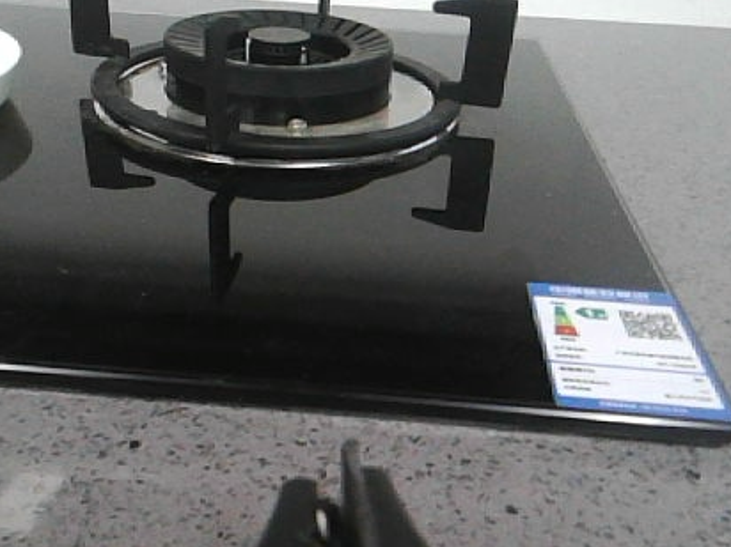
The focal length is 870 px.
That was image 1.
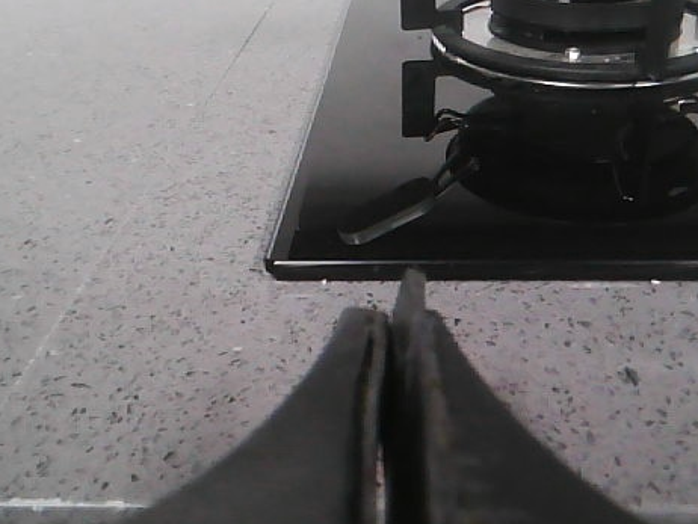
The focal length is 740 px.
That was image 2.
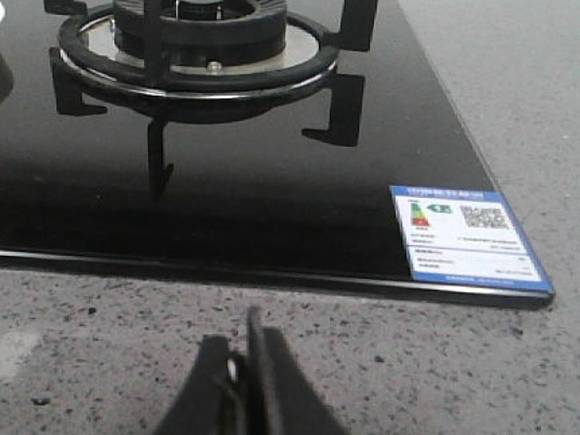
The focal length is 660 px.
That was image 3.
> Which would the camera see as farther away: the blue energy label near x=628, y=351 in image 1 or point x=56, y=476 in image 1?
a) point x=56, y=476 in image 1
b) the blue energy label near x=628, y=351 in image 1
b
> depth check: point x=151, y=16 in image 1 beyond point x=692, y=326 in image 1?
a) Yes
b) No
a
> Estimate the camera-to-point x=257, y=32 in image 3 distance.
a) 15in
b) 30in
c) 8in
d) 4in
a
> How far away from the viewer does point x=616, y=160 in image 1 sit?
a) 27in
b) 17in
b
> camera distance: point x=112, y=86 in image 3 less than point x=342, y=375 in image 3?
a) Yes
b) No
b
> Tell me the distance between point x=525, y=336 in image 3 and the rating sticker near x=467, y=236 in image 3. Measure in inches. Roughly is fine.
2in
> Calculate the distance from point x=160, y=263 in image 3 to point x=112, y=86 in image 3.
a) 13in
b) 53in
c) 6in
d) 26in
c
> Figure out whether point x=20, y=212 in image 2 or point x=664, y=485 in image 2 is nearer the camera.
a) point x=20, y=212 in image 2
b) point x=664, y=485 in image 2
b
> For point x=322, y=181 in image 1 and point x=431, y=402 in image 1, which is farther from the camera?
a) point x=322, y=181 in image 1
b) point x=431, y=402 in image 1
a
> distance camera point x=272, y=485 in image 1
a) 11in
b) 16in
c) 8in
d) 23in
c
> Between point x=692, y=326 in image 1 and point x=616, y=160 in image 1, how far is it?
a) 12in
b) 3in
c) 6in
c
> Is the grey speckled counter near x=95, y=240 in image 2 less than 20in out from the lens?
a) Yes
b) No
a
